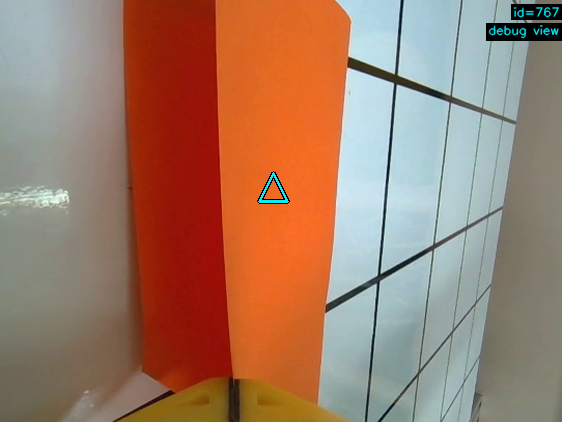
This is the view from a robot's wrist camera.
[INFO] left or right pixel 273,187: right
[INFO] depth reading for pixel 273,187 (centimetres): 11
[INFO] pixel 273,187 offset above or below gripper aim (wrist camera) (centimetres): up by 4
